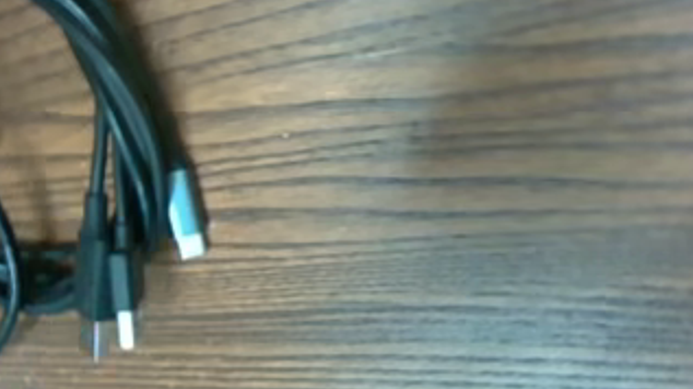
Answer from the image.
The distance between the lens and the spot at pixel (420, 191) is 19.9 centimetres.
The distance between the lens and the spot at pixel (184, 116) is 21.1 centimetres.
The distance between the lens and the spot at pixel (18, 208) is 23.5 centimetres.
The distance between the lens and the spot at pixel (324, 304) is 21.7 centimetres.
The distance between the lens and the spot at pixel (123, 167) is 20.8 centimetres.
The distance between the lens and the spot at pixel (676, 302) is 19.1 centimetres.
